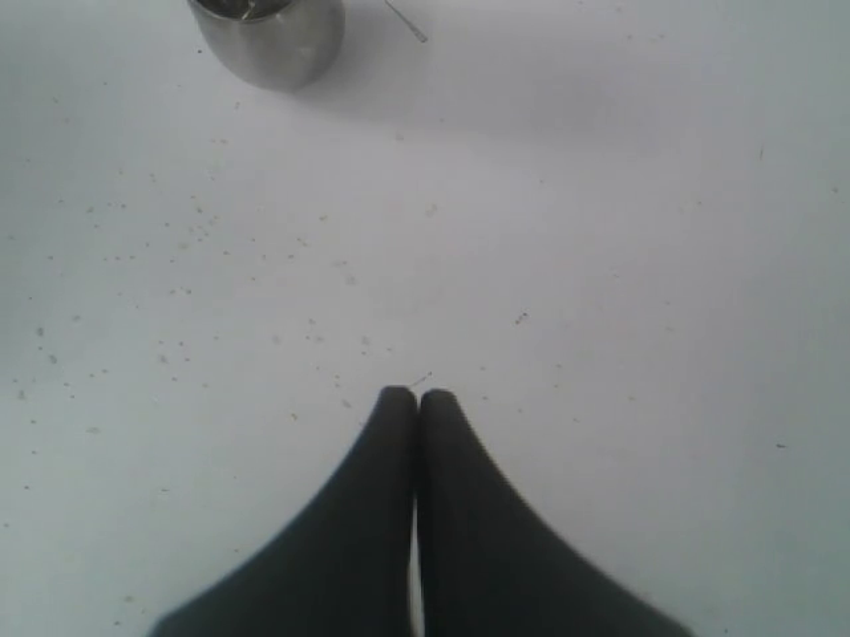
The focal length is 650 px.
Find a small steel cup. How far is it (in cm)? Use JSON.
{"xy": [279, 45], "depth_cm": 34.3}
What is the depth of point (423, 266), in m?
0.376
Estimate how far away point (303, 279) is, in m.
0.378
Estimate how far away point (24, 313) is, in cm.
38.0
